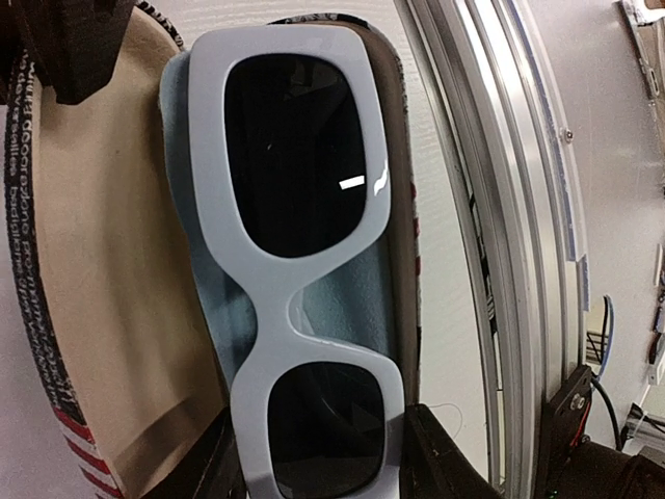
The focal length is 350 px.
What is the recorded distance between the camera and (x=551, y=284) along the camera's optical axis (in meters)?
0.191

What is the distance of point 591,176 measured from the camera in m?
0.217

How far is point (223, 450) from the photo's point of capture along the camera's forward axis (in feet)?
0.241

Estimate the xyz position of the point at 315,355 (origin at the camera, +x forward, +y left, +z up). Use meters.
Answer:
(0.079, 0.002, -0.026)

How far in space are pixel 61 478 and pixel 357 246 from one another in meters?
0.137

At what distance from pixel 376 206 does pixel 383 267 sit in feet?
0.051

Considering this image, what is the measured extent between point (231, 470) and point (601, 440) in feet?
1.512

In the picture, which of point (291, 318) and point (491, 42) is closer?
point (291, 318)

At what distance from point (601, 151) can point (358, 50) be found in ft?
0.908

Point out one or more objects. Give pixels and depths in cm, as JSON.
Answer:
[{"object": "aluminium rail", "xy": [499, 260], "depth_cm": 17.8}, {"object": "white-framed sunglasses", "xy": [286, 300], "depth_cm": 7.7}, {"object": "light-blue cloth", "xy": [360, 300], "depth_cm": 8.4}]

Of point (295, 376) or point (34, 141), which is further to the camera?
point (295, 376)

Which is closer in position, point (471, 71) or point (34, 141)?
point (34, 141)

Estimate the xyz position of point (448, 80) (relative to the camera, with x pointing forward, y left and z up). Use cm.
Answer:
(15.8, -6.3, 8.2)

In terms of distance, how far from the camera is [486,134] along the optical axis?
6.50 inches

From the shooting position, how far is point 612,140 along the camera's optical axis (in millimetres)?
250

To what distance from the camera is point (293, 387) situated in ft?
0.263

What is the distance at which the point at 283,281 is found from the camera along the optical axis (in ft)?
0.252

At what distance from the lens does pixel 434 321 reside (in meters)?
0.159
